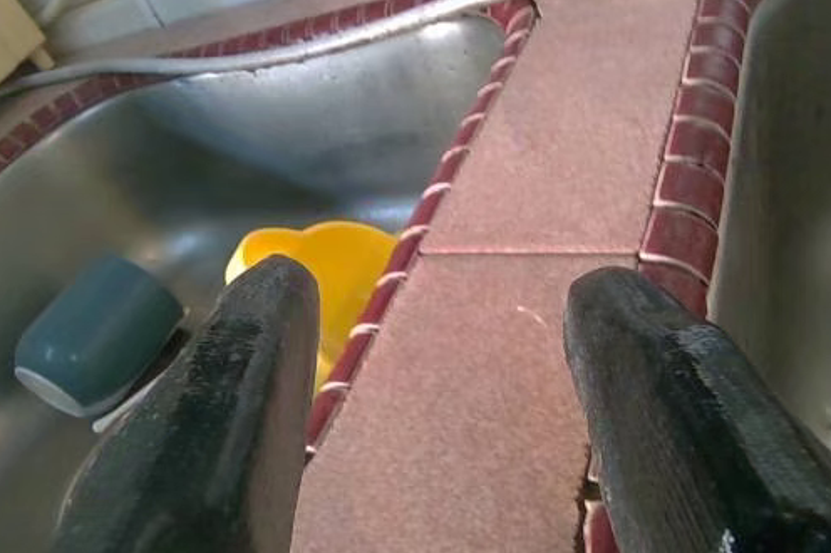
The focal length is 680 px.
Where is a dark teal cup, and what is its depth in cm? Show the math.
Position in the image: (104, 329)
Edge pixels: (45, 399), (148, 274)
Apparent span = √((148 − 45)² + (399 − 274)²) = 162 px
True span ≈ 10.4 cm
Distance from the camera = focal length × true span / apparent span = 680 × 10.4 / 162 = 43.7 cm
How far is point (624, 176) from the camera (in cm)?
18.3
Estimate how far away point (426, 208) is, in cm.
21.3
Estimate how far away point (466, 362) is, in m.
0.158
